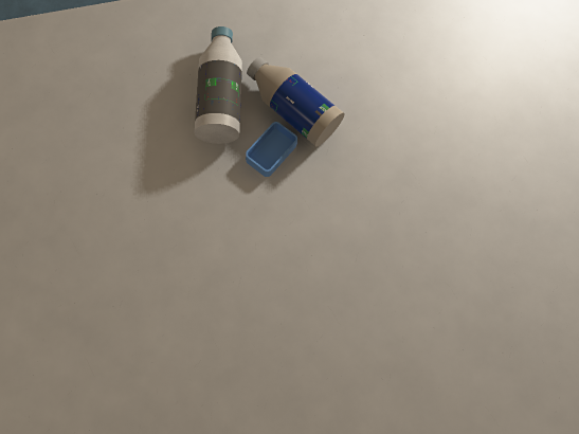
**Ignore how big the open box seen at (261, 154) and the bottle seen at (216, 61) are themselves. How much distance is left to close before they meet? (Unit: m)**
0.021

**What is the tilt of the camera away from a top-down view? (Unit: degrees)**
19

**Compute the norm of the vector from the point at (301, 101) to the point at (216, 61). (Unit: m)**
0.125

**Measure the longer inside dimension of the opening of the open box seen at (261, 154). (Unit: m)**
0.062

